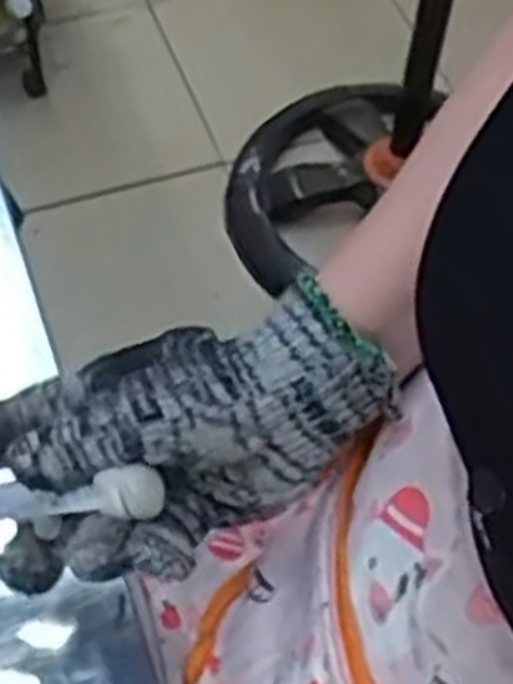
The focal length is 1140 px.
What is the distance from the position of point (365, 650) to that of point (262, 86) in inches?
61.24

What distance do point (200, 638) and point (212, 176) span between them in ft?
3.84

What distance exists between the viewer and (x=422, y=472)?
16.41 inches

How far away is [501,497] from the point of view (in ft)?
0.92

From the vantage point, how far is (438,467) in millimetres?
410

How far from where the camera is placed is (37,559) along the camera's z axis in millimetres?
450

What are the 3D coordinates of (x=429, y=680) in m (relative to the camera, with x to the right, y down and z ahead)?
(0.057, 0.113, 0.387)

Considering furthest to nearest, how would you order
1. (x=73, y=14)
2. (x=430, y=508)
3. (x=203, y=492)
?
1. (x=73, y=14)
2. (x=203, y=492)
3. (x=430, y=508)

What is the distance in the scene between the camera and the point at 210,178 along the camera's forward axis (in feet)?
5.39

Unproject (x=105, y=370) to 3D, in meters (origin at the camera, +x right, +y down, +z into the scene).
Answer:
(-0.061, 0.011, 0.455)

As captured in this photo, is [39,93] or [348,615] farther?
[39,93]

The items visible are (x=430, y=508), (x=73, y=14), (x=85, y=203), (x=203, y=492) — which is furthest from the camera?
(x=73, y=14)

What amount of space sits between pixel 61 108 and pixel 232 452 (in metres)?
1.41

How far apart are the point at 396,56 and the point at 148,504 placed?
5.302 feet

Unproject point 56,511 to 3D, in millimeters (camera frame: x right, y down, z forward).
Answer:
(-79, 67, 446)

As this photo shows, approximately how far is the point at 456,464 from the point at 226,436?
0.270 feet

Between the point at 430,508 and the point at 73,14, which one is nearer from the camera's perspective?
the point at 430,508

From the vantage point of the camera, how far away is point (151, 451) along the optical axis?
1.383 ft

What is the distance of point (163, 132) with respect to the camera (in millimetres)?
1803

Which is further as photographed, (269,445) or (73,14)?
(73,14)

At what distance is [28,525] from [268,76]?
1527 millimetres

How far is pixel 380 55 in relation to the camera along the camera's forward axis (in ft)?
6.32

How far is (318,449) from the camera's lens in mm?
442
